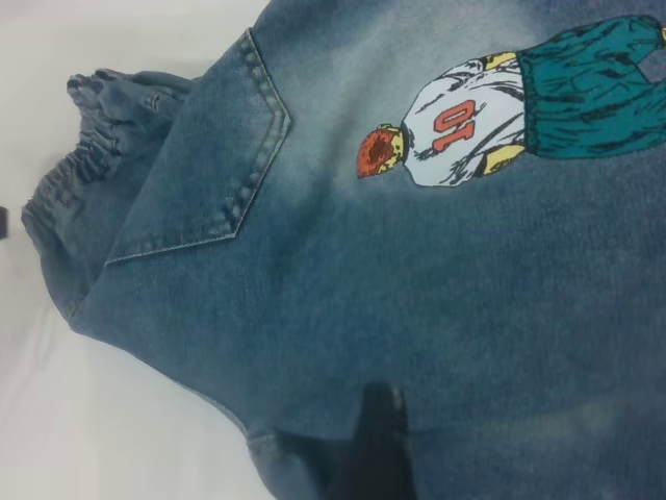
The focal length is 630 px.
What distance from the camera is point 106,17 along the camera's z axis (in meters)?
0.558

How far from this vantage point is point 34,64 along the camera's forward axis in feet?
1.891

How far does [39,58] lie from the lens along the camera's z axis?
0.576m

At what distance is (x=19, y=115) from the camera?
1.826ft

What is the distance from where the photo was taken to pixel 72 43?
567mm

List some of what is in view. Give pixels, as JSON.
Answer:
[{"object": "pants", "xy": [416, 314]}]

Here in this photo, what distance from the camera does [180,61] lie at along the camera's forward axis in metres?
0.488
